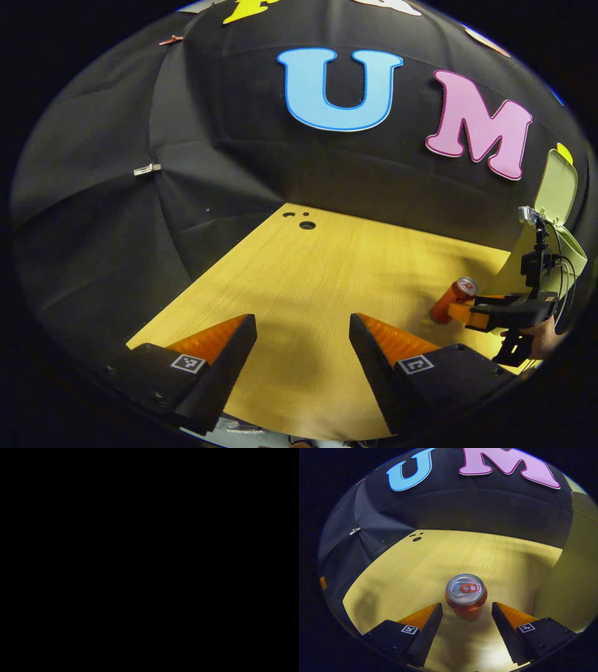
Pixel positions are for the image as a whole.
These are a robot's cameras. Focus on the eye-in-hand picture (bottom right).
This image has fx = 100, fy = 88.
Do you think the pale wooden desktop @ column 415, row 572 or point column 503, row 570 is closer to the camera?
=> Point column 503, row 570
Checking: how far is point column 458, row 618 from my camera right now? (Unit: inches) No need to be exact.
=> 7 in
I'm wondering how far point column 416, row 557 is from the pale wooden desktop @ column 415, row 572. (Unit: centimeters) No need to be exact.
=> 10 cm
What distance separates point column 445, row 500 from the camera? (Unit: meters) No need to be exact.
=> 0.36 m
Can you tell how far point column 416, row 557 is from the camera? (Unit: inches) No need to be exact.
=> 16 in
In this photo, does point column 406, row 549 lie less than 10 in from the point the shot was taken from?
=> No
